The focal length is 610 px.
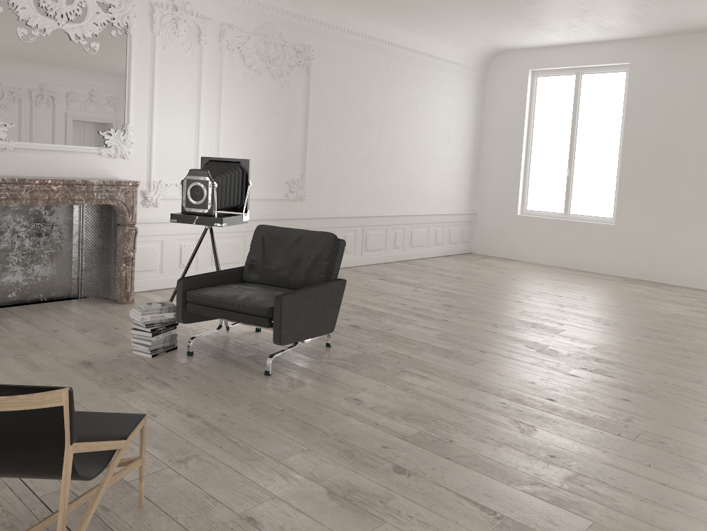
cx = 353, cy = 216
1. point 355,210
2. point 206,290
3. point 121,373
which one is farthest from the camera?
point 355,210

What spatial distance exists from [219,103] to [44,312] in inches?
119

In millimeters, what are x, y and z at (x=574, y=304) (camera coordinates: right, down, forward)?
(2695, 1073, 7456)

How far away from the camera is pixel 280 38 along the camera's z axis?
25.8 ft

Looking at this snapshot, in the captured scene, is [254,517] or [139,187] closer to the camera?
[254,517]

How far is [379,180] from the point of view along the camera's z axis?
959 centimetres

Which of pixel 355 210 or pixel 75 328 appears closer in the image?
pixel 75 328

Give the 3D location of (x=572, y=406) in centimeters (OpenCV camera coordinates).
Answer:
(147, 127, 409)

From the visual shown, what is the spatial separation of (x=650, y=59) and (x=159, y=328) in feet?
28.2

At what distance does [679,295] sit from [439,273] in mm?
3323

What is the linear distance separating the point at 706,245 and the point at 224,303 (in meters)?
7.81

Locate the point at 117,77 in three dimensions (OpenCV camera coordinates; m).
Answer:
(-2.45, -1.44, 6.33)

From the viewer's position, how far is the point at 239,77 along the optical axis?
7453mm

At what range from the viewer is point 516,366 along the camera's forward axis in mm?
4884

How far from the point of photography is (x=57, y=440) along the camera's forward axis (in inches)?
76.4

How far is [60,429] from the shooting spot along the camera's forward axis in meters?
1.93

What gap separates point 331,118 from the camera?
8.69 m

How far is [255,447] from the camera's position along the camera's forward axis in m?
3.22

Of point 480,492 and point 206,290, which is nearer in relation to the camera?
point 480,492

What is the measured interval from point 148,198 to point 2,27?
2.12 metres

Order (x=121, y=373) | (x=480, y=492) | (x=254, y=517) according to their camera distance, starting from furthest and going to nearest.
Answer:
(x=121, y=373), (x=480, y=492), (x=254, y=517)

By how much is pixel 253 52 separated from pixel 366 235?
3.34 meters

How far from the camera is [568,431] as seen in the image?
12.0ft
